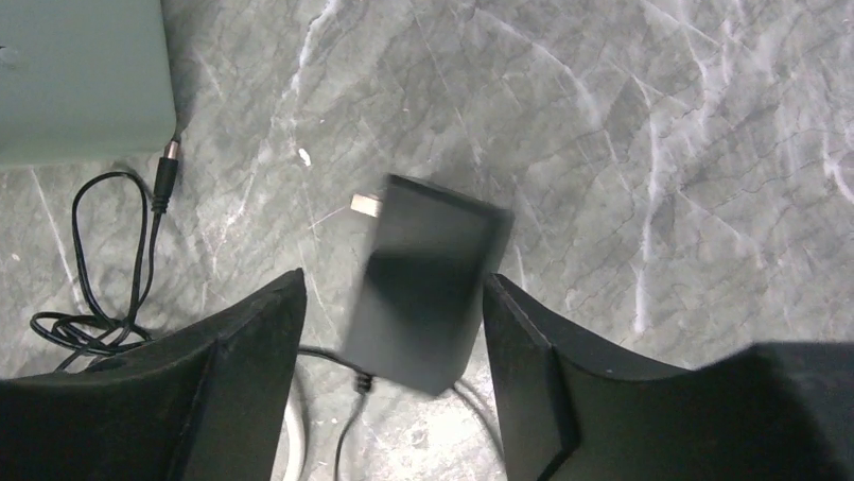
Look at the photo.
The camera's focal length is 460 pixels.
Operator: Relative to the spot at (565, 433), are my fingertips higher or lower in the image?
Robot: higher
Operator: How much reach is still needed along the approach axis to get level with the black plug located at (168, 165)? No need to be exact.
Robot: 76 mm
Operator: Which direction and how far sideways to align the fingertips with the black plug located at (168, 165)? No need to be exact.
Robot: left 109 mm
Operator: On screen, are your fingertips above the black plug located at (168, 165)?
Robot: no
